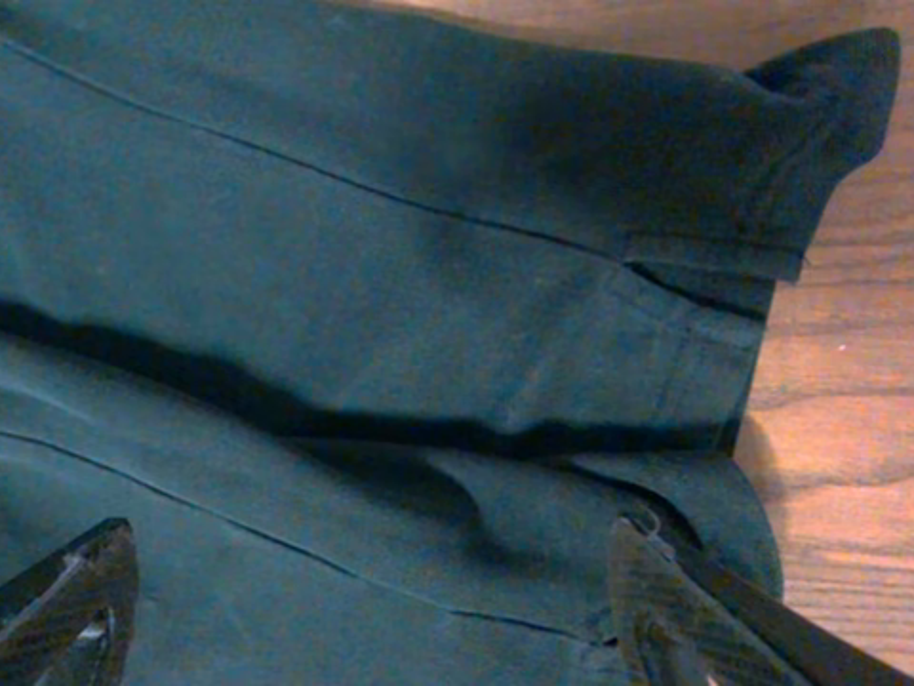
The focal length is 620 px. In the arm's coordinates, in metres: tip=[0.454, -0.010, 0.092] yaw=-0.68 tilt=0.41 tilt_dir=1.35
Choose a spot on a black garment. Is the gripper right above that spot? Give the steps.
Black garment: at (282, 277)
Going straight down, the gripper lands at: (429, 431)
Gap right in the picture ≈ -0.047 m
Gap up in the picture ≈ 0.049 m
Picture right, in the arm's axes = (cos(yaw), sin(yaw)) = (cos(-0.68), sin(-0.68)) = (0.778, -0.629)
Picture up, in the arm's axes = (-sin(yaw), cos(yaw)) = (0.629, 0.778)
Move = gap right × picture right + gap up × picture up = -0.047 × (0.778, -0.629) + 0.049 × (0.629, 0.778) = (-0.006, 0.068) m
New position = tip + move = (0.454, -0.010) + (-0.006, 0.068) = (0.448, 0.058) m
Distance to move = √((-0.006)² + 0.068²) = 0.068 m
Lined up (within 0.02 m)? 0.068 ≥ 0.02, so no
